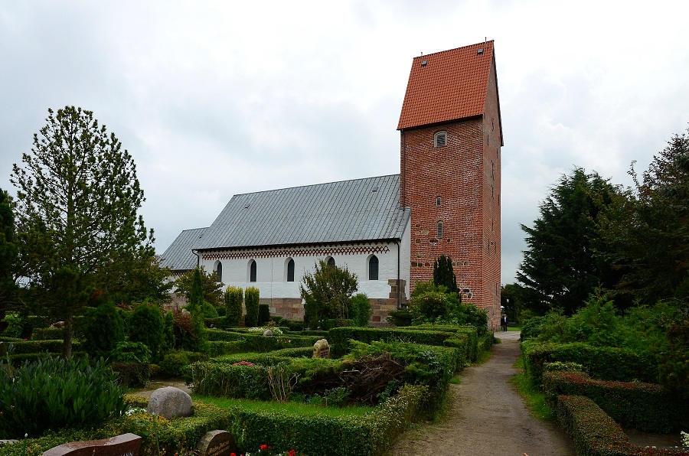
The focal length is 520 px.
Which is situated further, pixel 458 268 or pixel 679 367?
pixel 458 268

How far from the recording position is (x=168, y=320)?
12.4 m

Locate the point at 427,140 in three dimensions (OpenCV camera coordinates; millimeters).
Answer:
(3872, -4086, 24359)

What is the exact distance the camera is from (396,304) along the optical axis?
909 inches

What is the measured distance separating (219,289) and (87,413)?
22928mm

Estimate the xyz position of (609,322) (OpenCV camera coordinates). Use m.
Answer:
(5.42, 1.93, 10.68)

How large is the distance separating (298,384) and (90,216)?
17.7 ft

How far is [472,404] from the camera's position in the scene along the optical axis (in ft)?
31.0

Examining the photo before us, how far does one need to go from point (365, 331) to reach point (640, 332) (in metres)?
6.20

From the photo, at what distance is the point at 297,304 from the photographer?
85.4 feet

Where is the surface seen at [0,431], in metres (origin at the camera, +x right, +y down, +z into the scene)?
(-3.23, 1.91, 4.90)

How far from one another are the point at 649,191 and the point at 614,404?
9.06m

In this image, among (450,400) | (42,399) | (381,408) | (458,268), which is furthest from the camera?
(458,268)

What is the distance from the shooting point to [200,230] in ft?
116

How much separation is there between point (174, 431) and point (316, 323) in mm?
15446

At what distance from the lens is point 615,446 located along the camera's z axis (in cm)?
525

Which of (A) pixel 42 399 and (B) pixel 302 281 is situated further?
(B) pixel 302 281

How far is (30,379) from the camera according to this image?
5.20 m

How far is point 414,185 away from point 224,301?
10574 millimetres

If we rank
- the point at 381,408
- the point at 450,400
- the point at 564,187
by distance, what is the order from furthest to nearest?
1. the point at 564,187
2. the point at 450,400
3. the point at 381,408

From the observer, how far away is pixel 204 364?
926 centimetres

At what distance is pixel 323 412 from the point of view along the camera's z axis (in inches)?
266

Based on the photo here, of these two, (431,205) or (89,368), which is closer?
(89,368)
